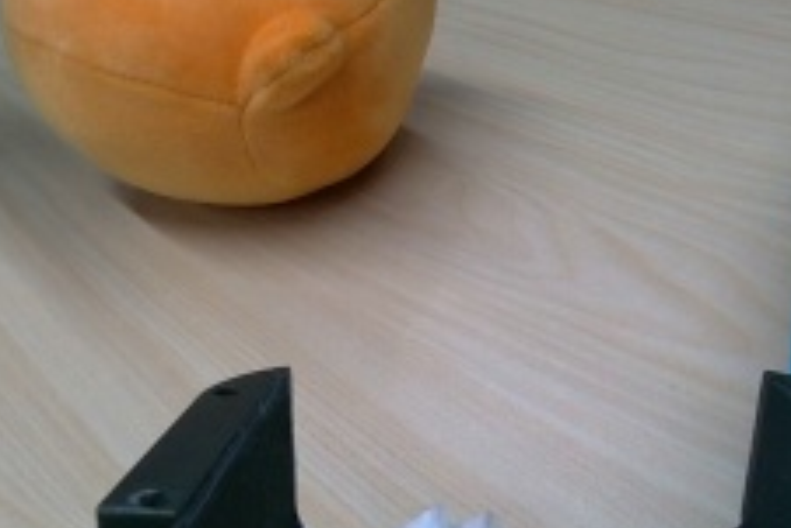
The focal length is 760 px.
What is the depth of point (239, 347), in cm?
22.5
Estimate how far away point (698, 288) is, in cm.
21.3
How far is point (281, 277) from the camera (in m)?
0.247
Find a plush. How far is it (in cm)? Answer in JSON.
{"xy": [218, 57], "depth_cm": 21.3}
